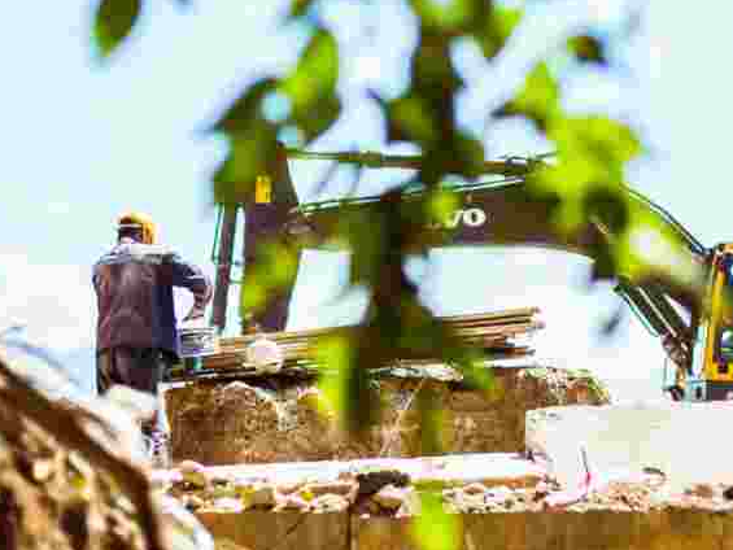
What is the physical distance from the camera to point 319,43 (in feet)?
10.9

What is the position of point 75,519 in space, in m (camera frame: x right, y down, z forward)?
(-0.57, 0.48, 5.60)

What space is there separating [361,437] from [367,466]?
1006 cm

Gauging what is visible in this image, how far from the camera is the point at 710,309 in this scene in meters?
28.9

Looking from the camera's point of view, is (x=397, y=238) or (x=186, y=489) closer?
(x=397, y=238)

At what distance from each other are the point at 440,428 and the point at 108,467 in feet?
4.24

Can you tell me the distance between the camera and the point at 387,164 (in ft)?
12.2

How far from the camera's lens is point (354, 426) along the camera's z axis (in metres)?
3.14

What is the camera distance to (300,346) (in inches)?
1094

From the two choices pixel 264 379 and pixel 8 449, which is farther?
pixel 264 379

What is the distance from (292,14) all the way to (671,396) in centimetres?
2914

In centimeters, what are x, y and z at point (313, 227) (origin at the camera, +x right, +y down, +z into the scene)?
(-49, -43, 2603)

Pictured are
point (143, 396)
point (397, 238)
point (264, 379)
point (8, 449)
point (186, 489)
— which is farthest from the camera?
point (264, 379)

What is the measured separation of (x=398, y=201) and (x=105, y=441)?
5.15ft

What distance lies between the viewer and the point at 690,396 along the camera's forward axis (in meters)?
30.2

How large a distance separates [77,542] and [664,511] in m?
6.32

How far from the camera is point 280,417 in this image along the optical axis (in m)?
27.9

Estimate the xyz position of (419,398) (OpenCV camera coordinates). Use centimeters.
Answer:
(7, 17, 388)

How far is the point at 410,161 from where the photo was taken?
368 cm

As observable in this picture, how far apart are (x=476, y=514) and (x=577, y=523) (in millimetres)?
414

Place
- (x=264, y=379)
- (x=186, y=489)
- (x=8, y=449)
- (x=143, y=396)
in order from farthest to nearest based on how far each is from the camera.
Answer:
(x=264, y=379) > (x=186, y=489) > (x=143, y=396) > (x=8, y=449)

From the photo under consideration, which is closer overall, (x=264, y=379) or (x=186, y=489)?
(x=186, y=489)

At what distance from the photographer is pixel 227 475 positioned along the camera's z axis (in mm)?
13931
